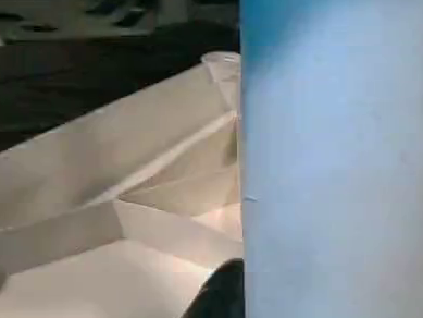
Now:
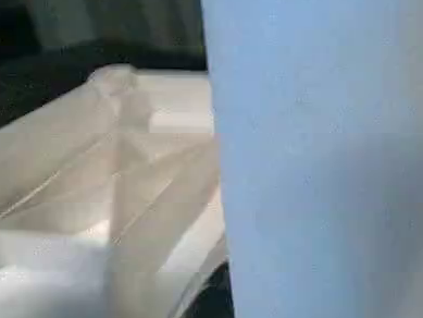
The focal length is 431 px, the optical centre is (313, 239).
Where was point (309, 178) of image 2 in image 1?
out of view
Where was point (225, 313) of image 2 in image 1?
on the gripper
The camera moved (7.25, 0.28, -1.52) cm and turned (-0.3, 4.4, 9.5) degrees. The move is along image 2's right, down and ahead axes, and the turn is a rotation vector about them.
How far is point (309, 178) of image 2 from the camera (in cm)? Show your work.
In image 1: out of view, so can't triangulate
Estimated depth ≈ 5.0 cm
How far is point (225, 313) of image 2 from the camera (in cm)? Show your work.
In image 1: it moves with the camera, so can't triangulate
Estimated depth ≈ 7.3 cm
